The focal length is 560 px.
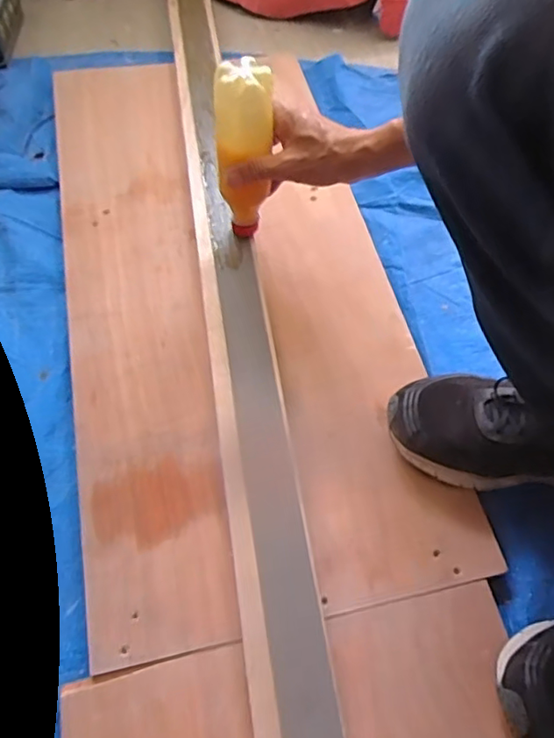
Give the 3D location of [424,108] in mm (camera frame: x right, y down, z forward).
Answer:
(55, -98, 209)

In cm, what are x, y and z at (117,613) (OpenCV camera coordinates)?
(-12.4, 19.1, 43.6)

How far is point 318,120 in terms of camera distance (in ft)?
1.657

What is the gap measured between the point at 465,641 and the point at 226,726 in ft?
0.643

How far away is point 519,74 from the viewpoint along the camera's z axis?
176 mm

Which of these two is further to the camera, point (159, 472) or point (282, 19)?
point (282, 19)

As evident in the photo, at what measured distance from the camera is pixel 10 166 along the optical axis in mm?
689

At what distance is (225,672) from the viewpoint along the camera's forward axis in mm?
419

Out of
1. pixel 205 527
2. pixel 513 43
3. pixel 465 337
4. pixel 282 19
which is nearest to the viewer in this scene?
pixel 513 43

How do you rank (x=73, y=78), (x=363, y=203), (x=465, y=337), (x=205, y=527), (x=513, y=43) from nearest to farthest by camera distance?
(x=513, y=43)
(x=205, y=527)
(x=465, y=337)
(x=363, y=203)
(x=73, y=78)

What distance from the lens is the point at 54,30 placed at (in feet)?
2.961

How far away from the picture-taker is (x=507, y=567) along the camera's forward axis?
47.3 centimetres

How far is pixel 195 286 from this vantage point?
0.600m

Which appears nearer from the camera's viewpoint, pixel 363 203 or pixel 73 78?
pixel 363 203

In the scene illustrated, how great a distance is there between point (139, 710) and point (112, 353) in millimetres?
307

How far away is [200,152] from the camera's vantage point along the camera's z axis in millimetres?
670

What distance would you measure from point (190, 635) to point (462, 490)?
0.862 feet

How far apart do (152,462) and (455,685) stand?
0.999 feet

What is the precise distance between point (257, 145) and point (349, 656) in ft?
1.435

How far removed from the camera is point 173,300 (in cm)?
58.8

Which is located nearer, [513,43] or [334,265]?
[513,43]

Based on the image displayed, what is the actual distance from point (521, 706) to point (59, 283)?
0.567m

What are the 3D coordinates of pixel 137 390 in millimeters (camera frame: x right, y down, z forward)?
(-134, 21, 533)
